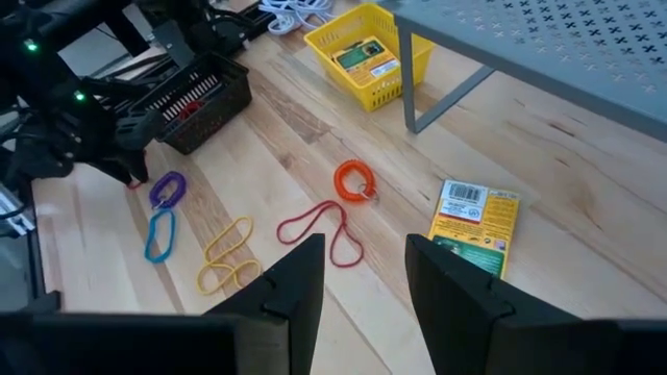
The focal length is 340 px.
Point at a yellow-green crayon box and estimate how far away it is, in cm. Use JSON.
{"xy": [474, 223], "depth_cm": 31.9}
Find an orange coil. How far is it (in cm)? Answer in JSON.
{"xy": [354, 180], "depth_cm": 39.2}
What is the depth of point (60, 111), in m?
0.358
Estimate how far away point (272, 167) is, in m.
0.433
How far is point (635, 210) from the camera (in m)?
0.303
